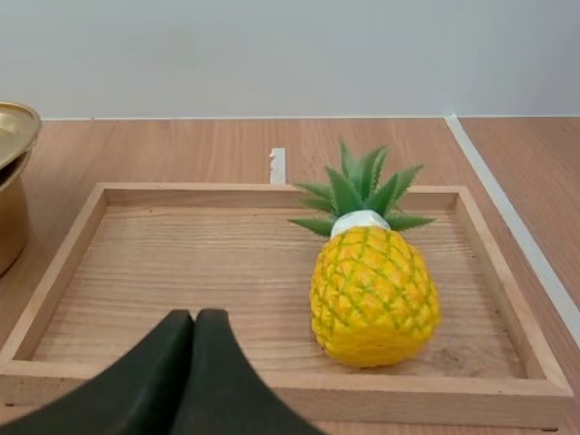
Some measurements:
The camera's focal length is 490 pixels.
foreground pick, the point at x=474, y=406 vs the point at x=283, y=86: the point at x=474, y=406
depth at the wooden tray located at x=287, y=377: 8.8 inches
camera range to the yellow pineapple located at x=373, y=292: 8.4 inches
